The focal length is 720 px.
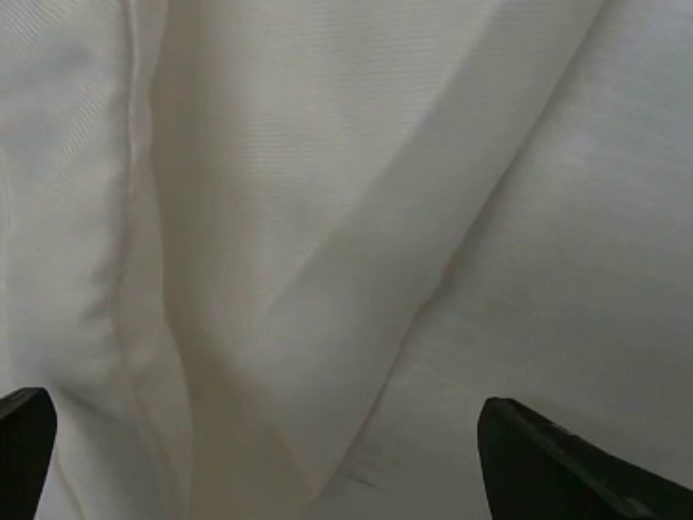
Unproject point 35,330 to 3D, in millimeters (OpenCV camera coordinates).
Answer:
(-69, 16, 156)

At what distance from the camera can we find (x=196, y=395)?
19.2cm

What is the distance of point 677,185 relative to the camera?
0.501ft

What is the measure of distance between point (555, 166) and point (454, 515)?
8.9cm

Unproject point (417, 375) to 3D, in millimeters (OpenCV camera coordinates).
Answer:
(17, 29, 178)

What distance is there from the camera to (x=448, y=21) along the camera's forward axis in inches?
6.30

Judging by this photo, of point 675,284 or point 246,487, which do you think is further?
point 246,487

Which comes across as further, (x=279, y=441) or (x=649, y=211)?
(x=279, y=441)

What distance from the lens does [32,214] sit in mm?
156

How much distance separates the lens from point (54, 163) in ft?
0.498

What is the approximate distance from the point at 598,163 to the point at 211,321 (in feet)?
0.331

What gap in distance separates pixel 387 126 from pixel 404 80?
0.010 m

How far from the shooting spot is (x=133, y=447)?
0.512ft

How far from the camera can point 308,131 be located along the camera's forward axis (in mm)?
174

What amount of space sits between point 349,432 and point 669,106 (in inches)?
4.10

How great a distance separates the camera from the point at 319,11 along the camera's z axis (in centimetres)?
16.8

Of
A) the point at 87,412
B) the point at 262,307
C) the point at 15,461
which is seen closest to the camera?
the point at 15,461

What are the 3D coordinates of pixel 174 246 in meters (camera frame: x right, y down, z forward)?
(-0.046, -0.004, 0.191)

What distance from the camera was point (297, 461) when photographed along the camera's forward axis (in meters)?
0.192

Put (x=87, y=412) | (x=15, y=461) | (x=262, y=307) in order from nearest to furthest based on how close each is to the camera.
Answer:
(x=15, y=461), (x=87, y=412), (x=262, y=307)

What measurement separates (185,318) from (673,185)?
12.0 centimetres

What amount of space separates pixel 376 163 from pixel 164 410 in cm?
7.5

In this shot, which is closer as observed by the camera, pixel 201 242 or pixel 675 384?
pixel 675 384
